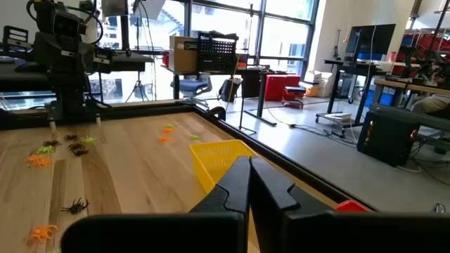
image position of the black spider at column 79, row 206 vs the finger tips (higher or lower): Lower
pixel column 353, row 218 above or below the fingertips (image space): Below
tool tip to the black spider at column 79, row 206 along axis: 0.175 m
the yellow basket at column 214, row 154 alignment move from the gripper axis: 0.041 m left; 0.158 m down
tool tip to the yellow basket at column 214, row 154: 0.353 m
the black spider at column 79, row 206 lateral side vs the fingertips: Left
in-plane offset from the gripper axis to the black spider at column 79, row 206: 0.235 m left; 0.174 m down
